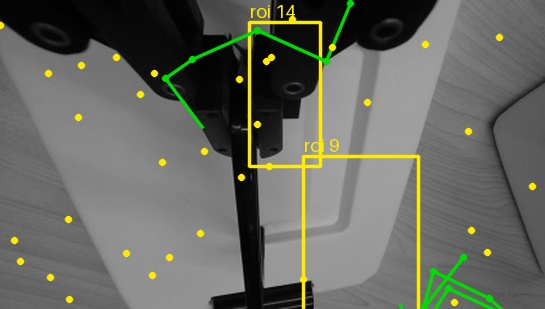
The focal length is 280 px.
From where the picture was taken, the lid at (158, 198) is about 7 inches away.
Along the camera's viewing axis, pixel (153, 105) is 5 inches out.
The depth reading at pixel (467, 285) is 11 inches.
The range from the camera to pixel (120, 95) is 5 inches.
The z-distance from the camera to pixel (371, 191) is 8 inches.
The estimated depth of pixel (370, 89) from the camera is 6 inches.
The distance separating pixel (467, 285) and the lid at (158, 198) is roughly 12 inches.
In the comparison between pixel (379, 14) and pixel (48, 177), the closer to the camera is pixel (379, 14).
